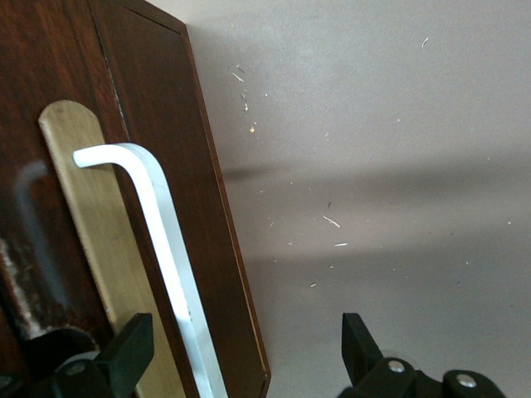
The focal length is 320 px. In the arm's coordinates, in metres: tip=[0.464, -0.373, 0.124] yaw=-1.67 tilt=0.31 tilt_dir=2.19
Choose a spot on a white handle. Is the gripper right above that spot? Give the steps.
White handle: pixel (146, 173)
Spot straight below the gripper: (291, 229)
Error right in the picture ≈ -0.031 m
Error up in the picture ≈ 0.081 m
Picture right, in the arm's axes = (cos(yaw), sin(yaw)) = (cos(-1.67), sin(-1.67)) = (-0.099, -0.995)
Picture up, in the arm's axes = (-sin(yaw), cos(yaw)) = (0.995, -0.099)
Move = error right × picture right + error up × picture up = -0.031 × (-0.099, -0.995) + 0.081 × (0.995, -0.099) = (0.084, 0.023) m
Goal = tip + move = (0.464, -0.373) + (0.084, 0.023) = (0.548, -0.350) m
Length of the move = √(0.084² + 0.023²) = 0.087 m
Lined up (within 0.02 m)? 0.087 ≥ 0.02, so no
